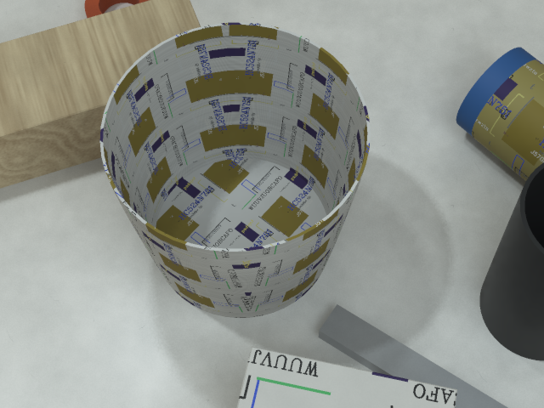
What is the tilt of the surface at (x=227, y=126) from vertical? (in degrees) 8
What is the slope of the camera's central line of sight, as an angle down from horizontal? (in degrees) 62
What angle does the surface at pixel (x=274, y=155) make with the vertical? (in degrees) 8
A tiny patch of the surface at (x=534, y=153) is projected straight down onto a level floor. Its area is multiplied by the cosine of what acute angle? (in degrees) 60
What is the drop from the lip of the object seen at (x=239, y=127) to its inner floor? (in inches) 5.3
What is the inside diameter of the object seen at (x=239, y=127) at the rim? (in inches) 6.1
